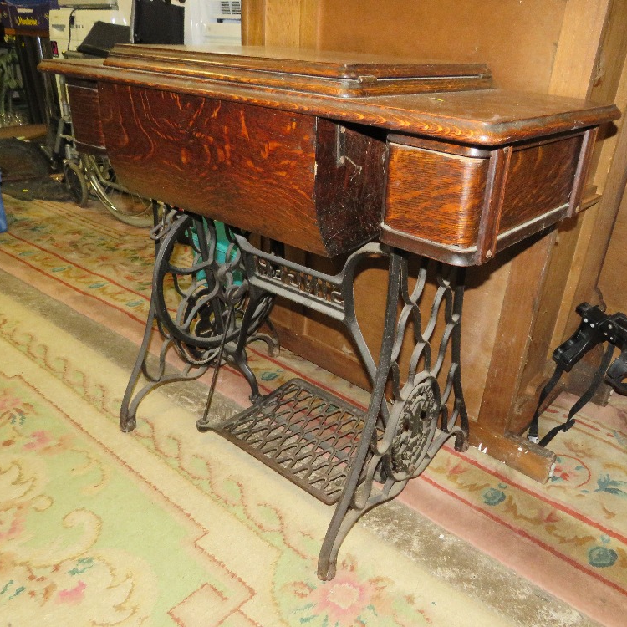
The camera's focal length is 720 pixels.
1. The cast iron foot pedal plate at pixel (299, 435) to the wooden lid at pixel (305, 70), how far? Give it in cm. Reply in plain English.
In the real scene, the cast iron foot pedal plate at pixel (299, 435) and the wooden lid at pixel (305, 70) are separated by 78.6 cm, point to point.
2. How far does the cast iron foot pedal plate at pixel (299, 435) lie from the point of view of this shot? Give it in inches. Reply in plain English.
From the viewpoint of this photo, the cast iron foot pedal plate at pixel (299, 435) is 61.3 in away.
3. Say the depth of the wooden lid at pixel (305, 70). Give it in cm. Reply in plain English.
The depth of the wooden lid at pixel (305, 70) is 109.2 cm.
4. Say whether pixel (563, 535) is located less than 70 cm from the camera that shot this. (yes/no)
No.
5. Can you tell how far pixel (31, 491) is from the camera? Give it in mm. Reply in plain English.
Pixel (31, 491) lies at roughly 1407 mm from the camera.
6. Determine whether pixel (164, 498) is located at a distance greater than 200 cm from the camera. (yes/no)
No.
